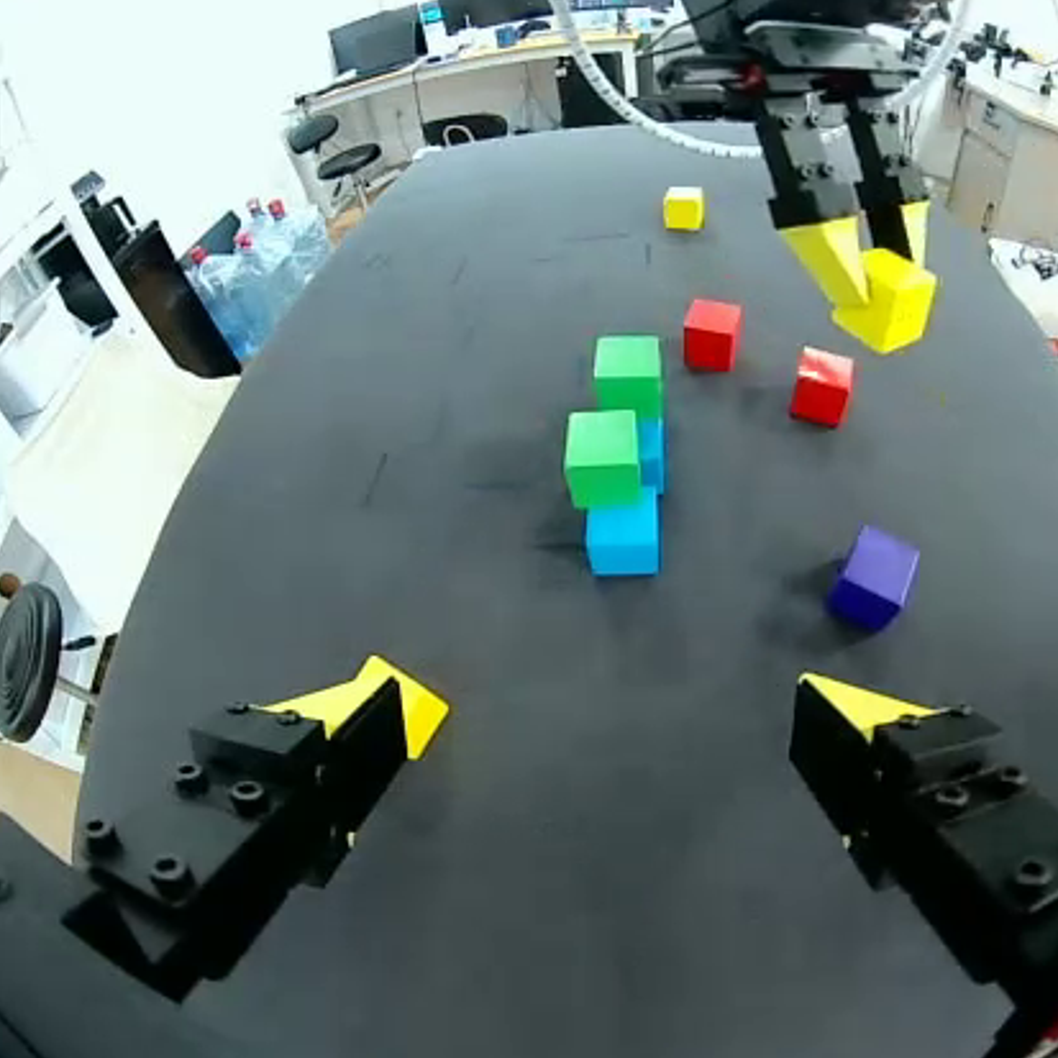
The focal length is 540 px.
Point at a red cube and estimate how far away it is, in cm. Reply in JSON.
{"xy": [710, 321], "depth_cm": 30.8}
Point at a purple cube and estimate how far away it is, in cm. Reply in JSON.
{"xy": [869, 590], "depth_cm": 19.9}
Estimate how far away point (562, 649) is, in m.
0.232
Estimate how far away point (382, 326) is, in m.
0.400
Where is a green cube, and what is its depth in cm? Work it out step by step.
Location: (603, 436)
Edge pixels: (598, 413), (605, 505)
Size in pixels = √((605 − 598)² + (505 − 413)²) = 92 px
True size ≈ 3.9 cm
Distance = focal length × true size / size in pixels = 540 × 3.9 / 92 = 22.9 cm
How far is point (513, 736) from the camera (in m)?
0.209
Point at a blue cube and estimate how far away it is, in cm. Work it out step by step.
Location: (618, 536)
Edge pixels: (585, 531), (659, 531)
Size in pixels = 659 − 585 = 74 px
True size ≈ 3.2 cm
Distance = focal length × true size / size in pixels = 540 × 3.2 / 74 = 23.4 cm
